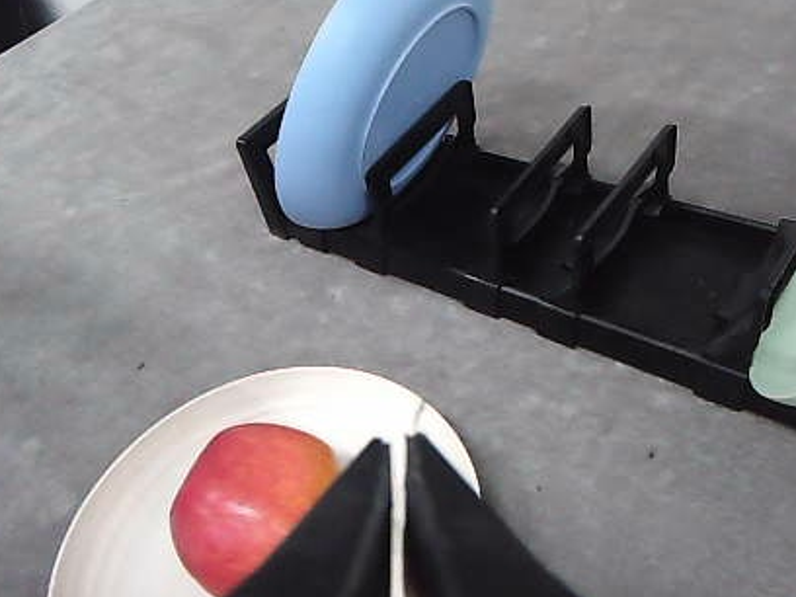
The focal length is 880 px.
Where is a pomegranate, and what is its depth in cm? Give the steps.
Position in the image: (246, 506)
Endpoints: (184, 563), (298, 432)
Apparent size = √((298 - 184)² + (563 - 432)²) = 174 px
Actual size ≈ 7.3 cm
Distance = focal length · actual size / apparent size = 880 · 7.3 / 174 = 36.9 cm
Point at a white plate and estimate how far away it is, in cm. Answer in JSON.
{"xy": [116, 590], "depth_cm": 41.3}
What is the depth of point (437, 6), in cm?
47.2
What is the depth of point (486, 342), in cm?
49.3
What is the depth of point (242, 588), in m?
0.084
